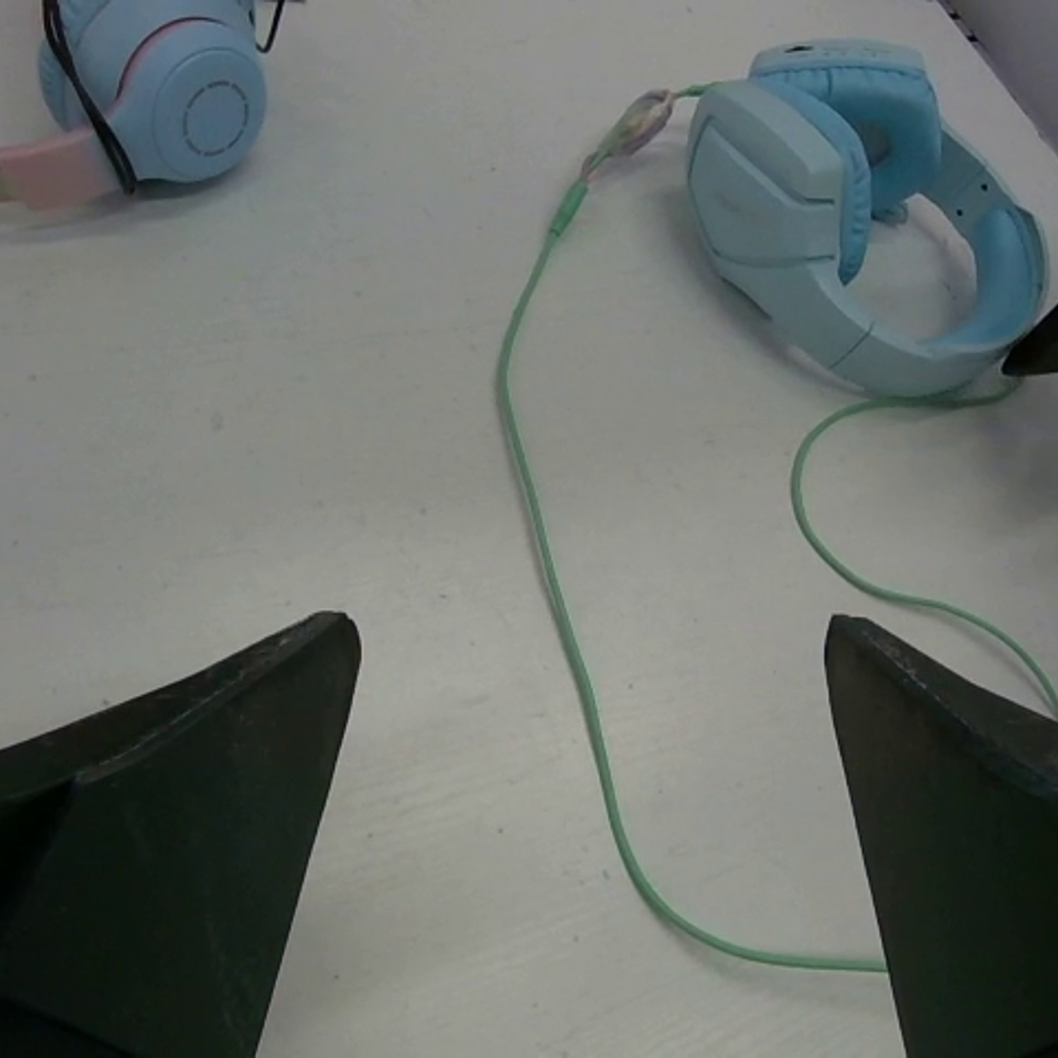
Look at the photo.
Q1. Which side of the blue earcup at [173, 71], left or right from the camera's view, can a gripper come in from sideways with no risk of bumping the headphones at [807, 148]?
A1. left

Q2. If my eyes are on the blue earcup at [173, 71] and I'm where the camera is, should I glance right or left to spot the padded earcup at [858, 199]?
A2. right

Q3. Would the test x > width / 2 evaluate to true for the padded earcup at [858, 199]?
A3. yes

